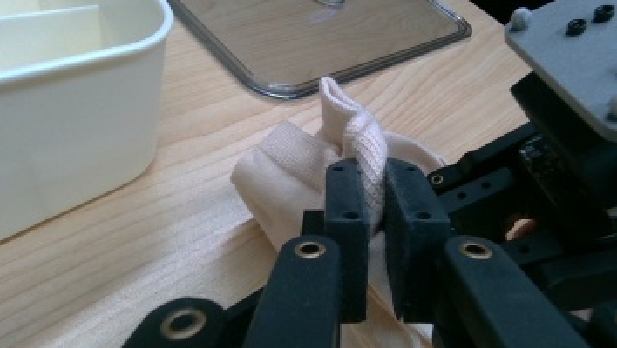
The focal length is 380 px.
Distance of the sock @ (x=359, y=138) from the lens? Answer in centimeters.
Answer: 11.4 cm
Tell me the distance from the camera to the surface at (x=589, y=82). Answer in centimeters.
Answer: 8.4 cm
Which object has the greater depth, the surface at (x=379, y=96) or the surface at (x=72, y=127)?
Answer: the surface at (x=379, y=96)
So how far away from us is the surface at (x=410, y=100) in this picture? Answer in centimeters.
Answer: 28.9 cm
